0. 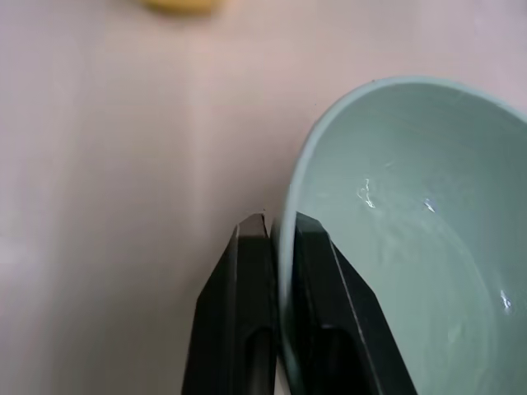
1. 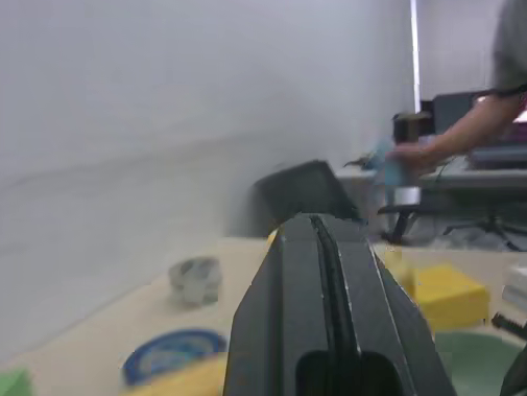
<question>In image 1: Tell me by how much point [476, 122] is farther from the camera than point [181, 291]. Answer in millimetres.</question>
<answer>Around 122 mm deeper.</answer>
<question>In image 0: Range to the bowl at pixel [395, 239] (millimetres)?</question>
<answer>I'd say 137 mm.</answer>
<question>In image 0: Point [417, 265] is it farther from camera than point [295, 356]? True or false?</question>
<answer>True.</answer>
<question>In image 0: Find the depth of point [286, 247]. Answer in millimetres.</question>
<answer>It's roughly 70 mm from the lens.</answer>
